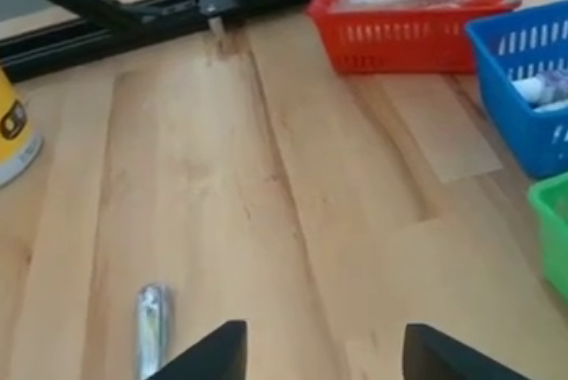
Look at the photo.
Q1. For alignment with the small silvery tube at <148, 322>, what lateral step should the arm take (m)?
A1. Roughly 0.087 meters left.

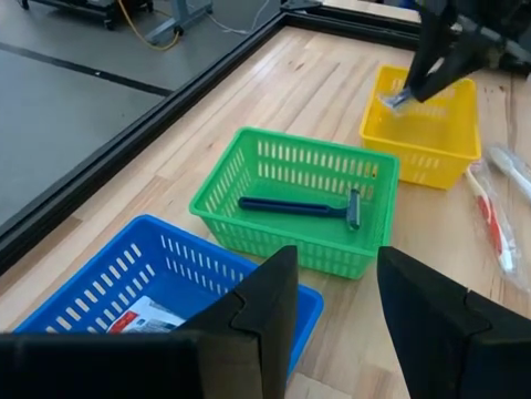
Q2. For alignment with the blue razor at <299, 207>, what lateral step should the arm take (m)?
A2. Roughly 0.018 meters left.

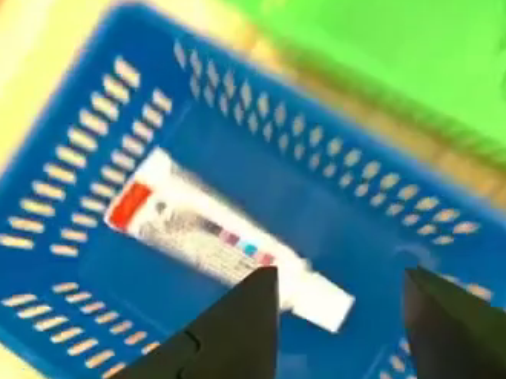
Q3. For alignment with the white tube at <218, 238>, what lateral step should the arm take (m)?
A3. Roughly 0.041 meters left.

